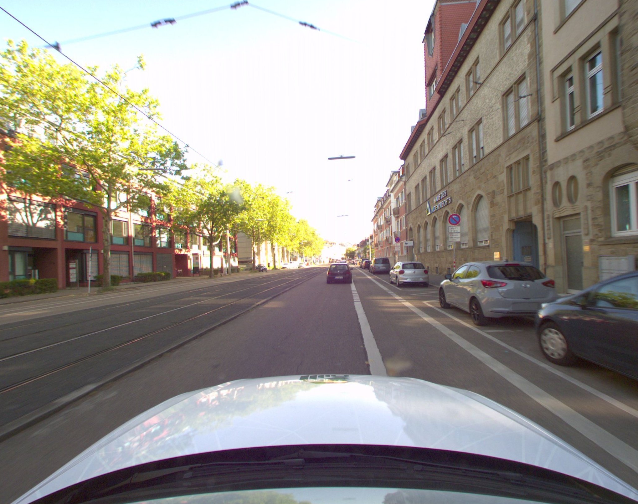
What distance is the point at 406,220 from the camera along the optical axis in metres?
35.9

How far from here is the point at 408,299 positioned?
11.5m

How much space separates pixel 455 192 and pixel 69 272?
98.9 feet

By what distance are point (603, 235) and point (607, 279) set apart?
696 cm

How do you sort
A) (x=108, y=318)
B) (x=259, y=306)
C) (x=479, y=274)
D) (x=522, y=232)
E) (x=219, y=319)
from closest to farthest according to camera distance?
(x=479, y=274) < (x=219, y=319) < (x=108, y=318) < (x=259, y=306) < (x=522, y=232)

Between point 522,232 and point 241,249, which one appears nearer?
point 522,232

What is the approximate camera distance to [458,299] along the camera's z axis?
8.07 metres

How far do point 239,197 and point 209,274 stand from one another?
1098 cm

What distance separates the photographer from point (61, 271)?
22686 mm

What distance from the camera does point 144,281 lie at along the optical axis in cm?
2973

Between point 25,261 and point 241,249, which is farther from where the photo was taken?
point 241,249

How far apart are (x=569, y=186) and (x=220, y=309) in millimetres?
12052

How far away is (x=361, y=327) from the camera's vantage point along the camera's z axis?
6.86 m

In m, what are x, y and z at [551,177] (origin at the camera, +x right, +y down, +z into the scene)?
(8.27, -2.58, 10.82)

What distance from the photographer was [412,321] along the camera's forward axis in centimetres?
738

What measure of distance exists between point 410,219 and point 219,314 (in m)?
29.0

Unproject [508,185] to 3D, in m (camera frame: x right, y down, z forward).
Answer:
(8.58, -2.97, 13.78)

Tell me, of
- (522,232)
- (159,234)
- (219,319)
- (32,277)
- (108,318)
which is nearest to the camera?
(219,319)

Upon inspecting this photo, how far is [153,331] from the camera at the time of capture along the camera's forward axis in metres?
6.45

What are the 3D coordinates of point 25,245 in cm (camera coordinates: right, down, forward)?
(-1952, -42, 2025)

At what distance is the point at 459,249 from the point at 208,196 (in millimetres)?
25818

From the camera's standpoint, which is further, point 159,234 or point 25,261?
point 159,234

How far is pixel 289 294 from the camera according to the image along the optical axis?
47.3 ft
